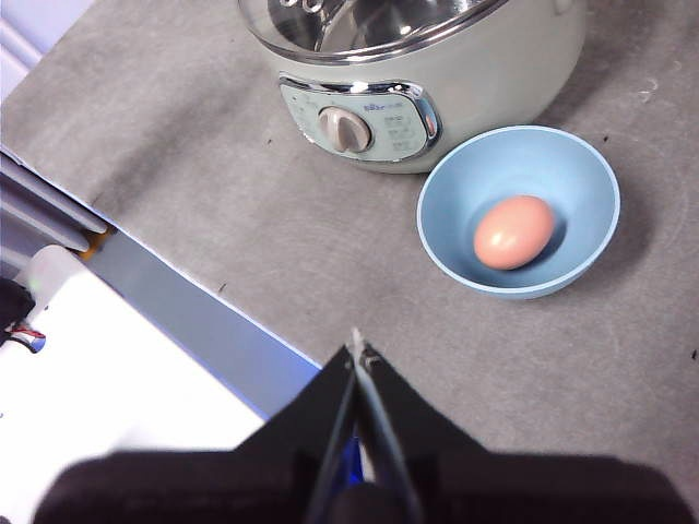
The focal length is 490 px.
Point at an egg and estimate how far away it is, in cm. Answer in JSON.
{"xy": [516, 229], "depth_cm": 32.2}
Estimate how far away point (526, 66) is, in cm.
32.2
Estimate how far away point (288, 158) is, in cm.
47.6
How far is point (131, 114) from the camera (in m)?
0.60
